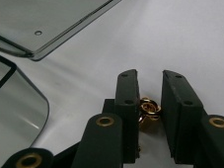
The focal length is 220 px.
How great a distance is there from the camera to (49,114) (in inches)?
4.66

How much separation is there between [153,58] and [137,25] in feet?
0.09

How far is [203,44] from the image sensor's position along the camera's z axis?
12.6 centimetres

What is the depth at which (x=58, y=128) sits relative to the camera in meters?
0.11

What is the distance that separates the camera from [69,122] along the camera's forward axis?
11.5 cm

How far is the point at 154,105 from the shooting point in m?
0.10

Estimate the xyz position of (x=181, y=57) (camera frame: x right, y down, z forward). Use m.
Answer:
(0.041, -0.016, 0.124)

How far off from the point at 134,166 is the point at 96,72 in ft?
0.18

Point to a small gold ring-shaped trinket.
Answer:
[148, 109]

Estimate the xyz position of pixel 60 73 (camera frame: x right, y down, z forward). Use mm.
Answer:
(-30, -6, 129)

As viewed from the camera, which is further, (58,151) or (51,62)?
(51,62)

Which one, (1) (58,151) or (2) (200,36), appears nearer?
(1) (58,151)

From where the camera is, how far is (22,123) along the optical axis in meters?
0.12

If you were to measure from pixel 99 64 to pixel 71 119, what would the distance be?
0.116ft

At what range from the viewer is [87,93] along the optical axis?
0.12 m

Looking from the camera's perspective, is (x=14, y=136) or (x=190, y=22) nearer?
(x=14, y=136)

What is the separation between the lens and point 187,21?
0.14 meters

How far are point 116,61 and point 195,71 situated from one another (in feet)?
0.15
